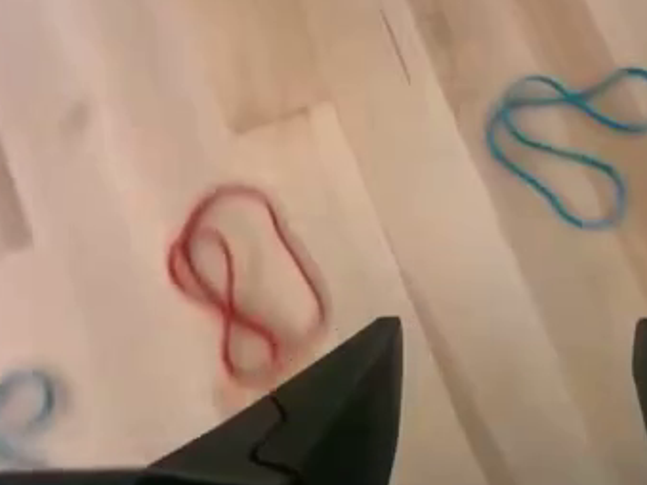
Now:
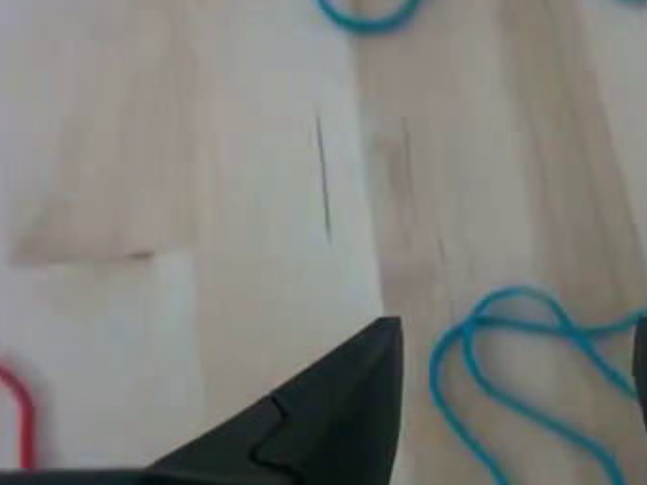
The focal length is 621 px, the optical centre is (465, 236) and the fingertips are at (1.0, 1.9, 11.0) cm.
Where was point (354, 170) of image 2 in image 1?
[412, 36]
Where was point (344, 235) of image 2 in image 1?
[417, 78]
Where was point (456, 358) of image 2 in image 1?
[501, 129]
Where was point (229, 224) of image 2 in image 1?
[347, 83]
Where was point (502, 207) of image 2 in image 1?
[508, 32]
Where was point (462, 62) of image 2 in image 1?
out of view
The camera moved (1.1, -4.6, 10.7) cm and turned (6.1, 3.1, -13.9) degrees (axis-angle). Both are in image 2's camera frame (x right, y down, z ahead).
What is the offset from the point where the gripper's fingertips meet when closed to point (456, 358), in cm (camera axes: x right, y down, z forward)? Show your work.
In image 1: (501, 129)
Lens distortion: small
Without the rotation = (501, 129) rotated by (-6.1, -3.1, 13.9) degrees = (484, 203)
Parallax in y = 203 − 358 = -155 px
Pixels from centre = 203 − 236 = -33 px
Depth = (focal length × move down − pixels from centre × move ahead) ÷ parallax = (621 × (-4.6) − (-33) × 10.7) ÷ (-155) = (-2856.6 − (-353.1)) ÷ (-155) = -2503.5 ÷ (-155) = 16.2 cm
Right of the camera = (x − centre x) × depth ÷ focal length = (456 − 465) × 16.2 ÷ 621 = -0.2 cm
Down from the camera = (y − centre y) × depth ÷ focal length = (358 − 236) × 16.2 ÷ 621 = 3.2 cm
Offset = (right, down, depth) − fingertips = (-0.2, 3.2, 16.2) − (1.0, 1.9, 11.0) = (-1.2, 1.3, 5.2) cm
Between the fingers? no
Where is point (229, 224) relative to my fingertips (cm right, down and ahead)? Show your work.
In image 1: (347, 83)
Lens distortion: small
Without the rotation = (347, 83) rotated by (-6.1, -3.1, 13.9) degrees = (347, 122)
Parallax in x = 347 − 229 = 118 px
Pixels from centre = 347 − 465 = -118 px
Depth = (focal length × move right − pixels from centre × move ahead) ÷ parallax = (621 × 1.1 − (-118) × 10.7) ÷ 118 = (683.1 − (-1262.6)) ÷ 118 = 1945.7 ÷ 118 = 16.5 cm
Right of the camera = (x − centre x) × depth ÷ focal length = (229 − 465) × 16.5 ÷ 621 = -6.3 cm
Down from the camera = (y − centre y) × depth ÷ focal length = (224 − 236) × 16.5 ÷ 621 = -0.3 cm
Offset = (right, down, depth) − fingertips = (-6.3, -0.3, 16.5) − (1.0, 1.9, 11.0) = (-7.3, -2.2, 5.5) cm
Between the fingers? no
